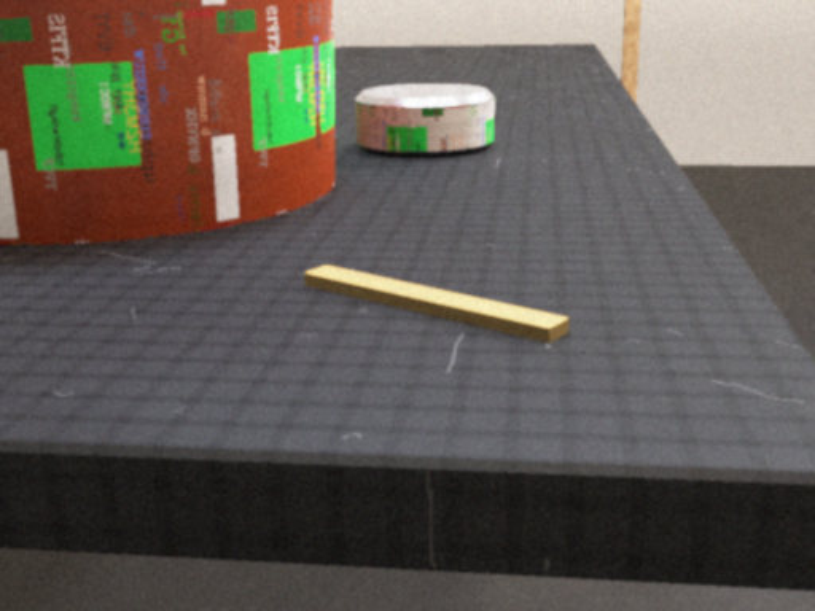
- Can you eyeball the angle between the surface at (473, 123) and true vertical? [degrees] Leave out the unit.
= 0
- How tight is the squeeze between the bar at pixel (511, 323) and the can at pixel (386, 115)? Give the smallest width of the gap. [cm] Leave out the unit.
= 24.0
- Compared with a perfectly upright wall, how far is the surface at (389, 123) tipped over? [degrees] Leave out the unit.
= 0
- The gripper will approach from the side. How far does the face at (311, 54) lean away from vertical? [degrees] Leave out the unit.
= 1
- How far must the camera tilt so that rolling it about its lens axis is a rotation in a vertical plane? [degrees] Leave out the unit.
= 18
